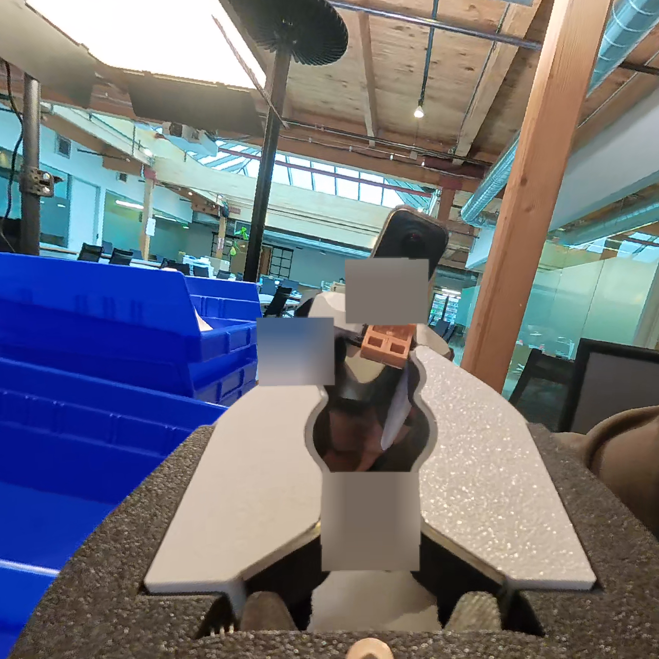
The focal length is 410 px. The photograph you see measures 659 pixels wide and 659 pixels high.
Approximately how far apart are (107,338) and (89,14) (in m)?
0.489

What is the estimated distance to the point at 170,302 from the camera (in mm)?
375

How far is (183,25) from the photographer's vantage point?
59.9 cm

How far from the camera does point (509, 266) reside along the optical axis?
5.507 ft

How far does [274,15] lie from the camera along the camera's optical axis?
1.507 metres

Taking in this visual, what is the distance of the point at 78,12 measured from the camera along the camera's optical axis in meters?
0.632

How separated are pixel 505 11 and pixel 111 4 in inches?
150.20

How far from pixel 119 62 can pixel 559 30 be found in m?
1.639

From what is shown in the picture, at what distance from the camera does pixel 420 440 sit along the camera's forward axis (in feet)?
0.322

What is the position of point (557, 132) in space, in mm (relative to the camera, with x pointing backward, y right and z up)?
(-1639, 897, 743)

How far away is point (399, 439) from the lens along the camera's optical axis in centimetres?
25.4

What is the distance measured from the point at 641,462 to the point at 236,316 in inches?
19.18

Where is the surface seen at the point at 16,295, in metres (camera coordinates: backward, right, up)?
(-0.385, -0.258, 0.022)

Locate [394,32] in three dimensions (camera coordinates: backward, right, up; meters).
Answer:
(-4.104, 0.629, 2.613)

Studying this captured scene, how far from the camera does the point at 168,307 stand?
37.6 cm

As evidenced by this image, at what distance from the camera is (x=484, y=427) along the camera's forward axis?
8.7 centimetres
